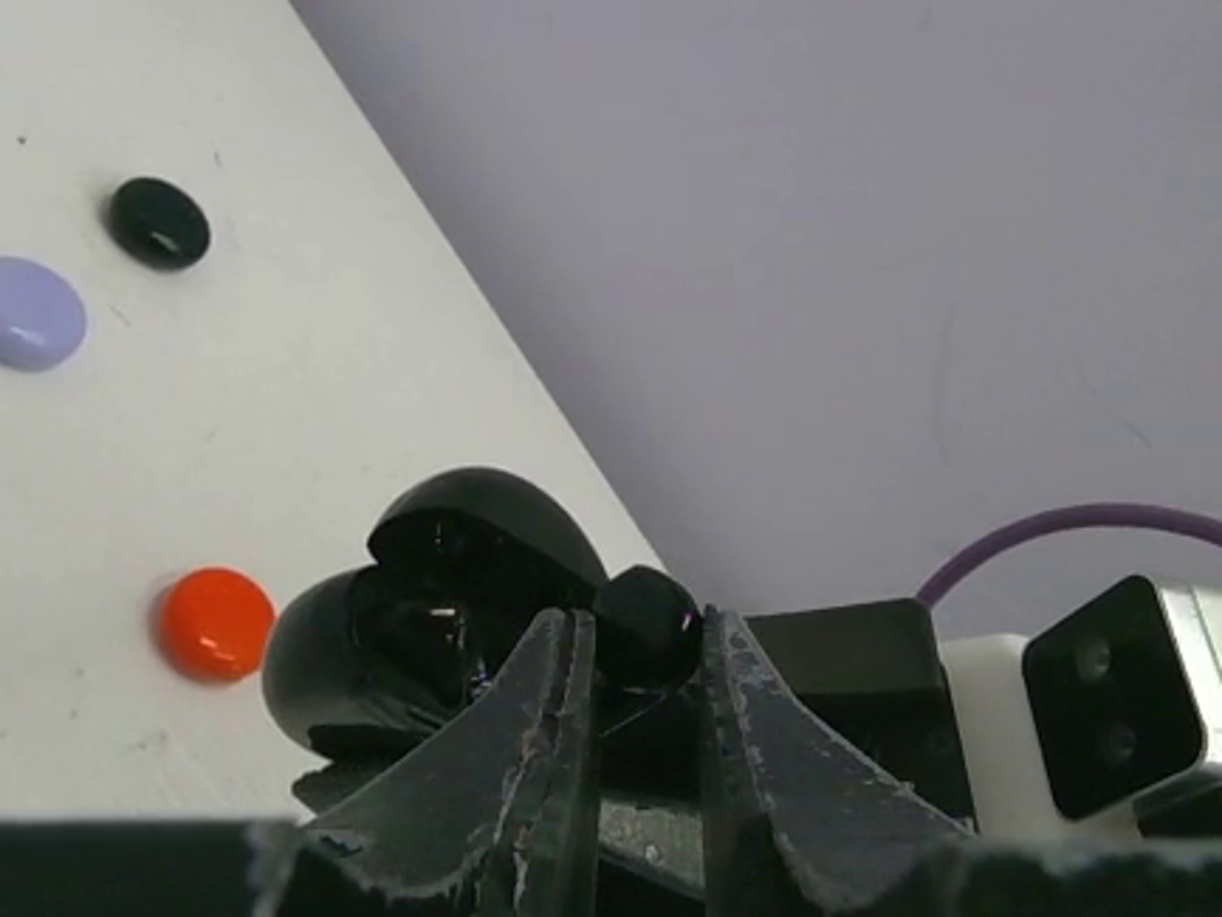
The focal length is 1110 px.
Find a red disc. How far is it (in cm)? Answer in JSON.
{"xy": [213, 616], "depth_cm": 45.1}
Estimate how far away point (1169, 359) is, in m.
0.65
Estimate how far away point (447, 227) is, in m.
0.80
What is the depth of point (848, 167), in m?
0.69
